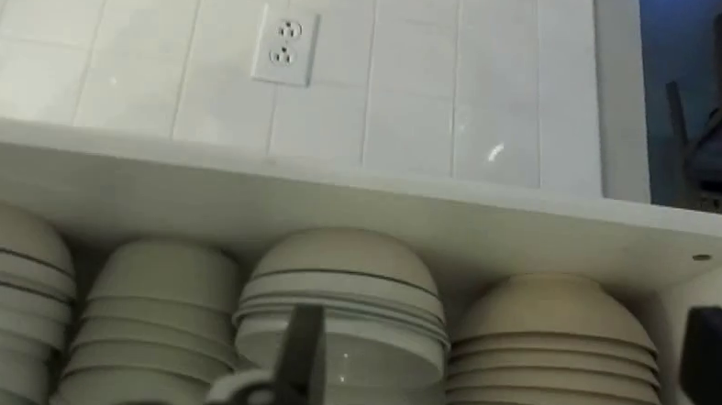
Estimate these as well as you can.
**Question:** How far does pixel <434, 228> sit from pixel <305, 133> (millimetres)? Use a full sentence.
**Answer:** Going straight from pixel <305, 133> to pixel <434, 228> covers 341 mm.

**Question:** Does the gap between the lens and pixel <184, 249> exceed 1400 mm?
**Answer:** no

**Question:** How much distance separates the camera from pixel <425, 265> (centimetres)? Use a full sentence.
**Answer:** Seen from the camera, pixel <425, 265> lies at a depth of 60.5 cm.

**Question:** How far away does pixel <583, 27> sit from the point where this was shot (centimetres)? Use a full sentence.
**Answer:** Pixel <583, 27> appears at a camera distance of 97.0 cm.

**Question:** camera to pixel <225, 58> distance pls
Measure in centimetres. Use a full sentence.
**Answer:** Pixel <225, 58> lies at roughly 87.4 cm from the camera.

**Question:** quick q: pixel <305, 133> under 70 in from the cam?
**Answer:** yes

